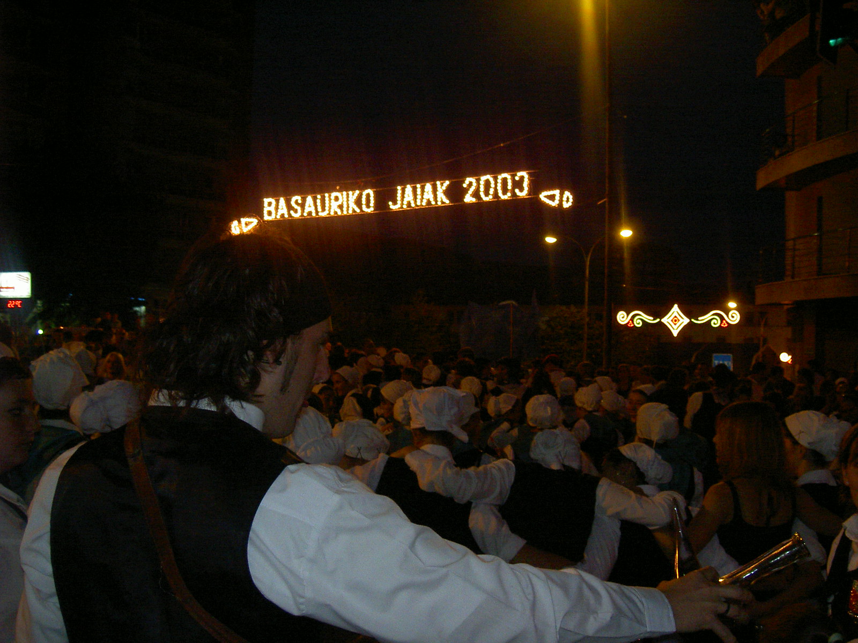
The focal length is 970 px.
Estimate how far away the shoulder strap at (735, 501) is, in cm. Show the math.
Edges: (731, 480), (737, 519)
Actual span: about 11.6 cm
Span in pixels = sqrt((737 - 731)^2 + (519 - 480)^2) = 39 px
Depth = focal length * actual span / span in pixels = 970 * 11.6 / 39 = 288.5 cm
